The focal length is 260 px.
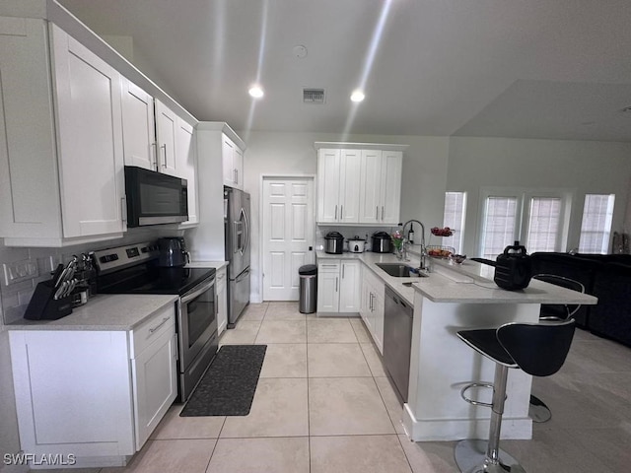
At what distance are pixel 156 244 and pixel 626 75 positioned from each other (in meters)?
5.75

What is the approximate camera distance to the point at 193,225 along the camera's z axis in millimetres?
2959

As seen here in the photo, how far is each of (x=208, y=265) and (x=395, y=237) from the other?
98.6 inches

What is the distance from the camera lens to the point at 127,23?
7.84 ft

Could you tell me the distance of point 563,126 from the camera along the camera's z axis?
4.26m

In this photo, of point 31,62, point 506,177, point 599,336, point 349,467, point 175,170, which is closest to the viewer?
point 31,62

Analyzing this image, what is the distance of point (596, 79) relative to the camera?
3.16 m

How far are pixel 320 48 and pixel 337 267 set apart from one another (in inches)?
104

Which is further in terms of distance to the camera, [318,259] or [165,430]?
[318,259]

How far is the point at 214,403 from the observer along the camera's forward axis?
6.88 ft

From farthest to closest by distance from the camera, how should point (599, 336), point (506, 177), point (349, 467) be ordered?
1. point (506, 177)
2. point (599, 336)
3. point (349, 467)

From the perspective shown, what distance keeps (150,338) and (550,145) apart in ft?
21.7

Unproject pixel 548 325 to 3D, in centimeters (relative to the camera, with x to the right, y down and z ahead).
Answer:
(113, 43, 126)

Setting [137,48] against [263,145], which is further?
[263,145]

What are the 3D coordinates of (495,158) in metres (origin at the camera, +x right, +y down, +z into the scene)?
(3.28, -1.43, 4.72)

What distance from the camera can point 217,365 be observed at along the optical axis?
260 centimetres

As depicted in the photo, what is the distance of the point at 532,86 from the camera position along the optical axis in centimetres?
330

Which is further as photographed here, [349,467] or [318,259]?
[318,259]

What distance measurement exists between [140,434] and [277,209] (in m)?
3.23

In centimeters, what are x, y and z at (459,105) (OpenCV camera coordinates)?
(201, -182, 360)

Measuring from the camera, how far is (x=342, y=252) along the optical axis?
4.00 metres

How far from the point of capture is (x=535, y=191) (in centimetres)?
486

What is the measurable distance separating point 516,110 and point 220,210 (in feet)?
14.6
